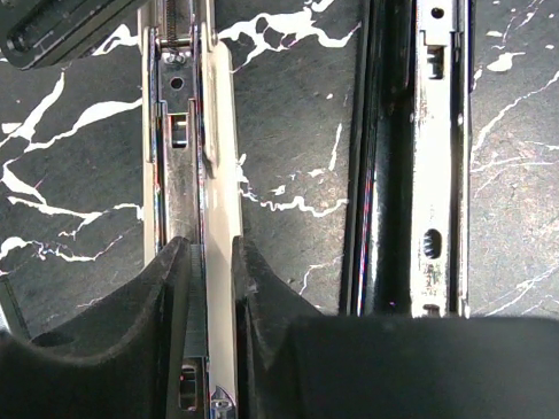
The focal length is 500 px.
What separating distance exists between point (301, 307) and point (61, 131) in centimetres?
13.3

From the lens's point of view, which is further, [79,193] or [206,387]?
[79,193]

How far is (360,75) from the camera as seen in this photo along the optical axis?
17.9cm

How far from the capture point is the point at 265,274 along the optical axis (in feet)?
0.37

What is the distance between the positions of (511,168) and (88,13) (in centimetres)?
15.4

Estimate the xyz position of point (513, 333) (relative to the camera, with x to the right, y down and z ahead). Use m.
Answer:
(0.016, 0.008, 0.036)

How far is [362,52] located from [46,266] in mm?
140

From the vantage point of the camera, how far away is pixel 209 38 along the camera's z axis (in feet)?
0.52

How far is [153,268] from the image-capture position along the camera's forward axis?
0.12m

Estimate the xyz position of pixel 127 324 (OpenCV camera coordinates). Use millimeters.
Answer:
(-25, 19, 81)

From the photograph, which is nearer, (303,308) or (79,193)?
(303,308)

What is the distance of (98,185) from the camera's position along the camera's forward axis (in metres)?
0.18

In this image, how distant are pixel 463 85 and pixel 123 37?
0.400ft

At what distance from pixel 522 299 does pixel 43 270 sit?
171mm

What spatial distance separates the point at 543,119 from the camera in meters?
0.18

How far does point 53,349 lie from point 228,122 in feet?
0.39

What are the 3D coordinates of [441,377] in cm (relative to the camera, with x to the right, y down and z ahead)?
(1.0, 1.1, 3.4)

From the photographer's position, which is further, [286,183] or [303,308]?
[286,183]

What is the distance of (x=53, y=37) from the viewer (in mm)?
78

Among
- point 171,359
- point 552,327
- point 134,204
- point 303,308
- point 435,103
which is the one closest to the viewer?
point 552,327

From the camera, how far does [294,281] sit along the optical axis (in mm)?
179

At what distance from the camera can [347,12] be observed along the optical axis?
183 mm

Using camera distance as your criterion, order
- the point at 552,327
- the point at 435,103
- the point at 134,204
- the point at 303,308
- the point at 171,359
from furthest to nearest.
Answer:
the point at 134,204
the point at 435,103
the point at 171,359
the point at 303,308
the point at 552,327
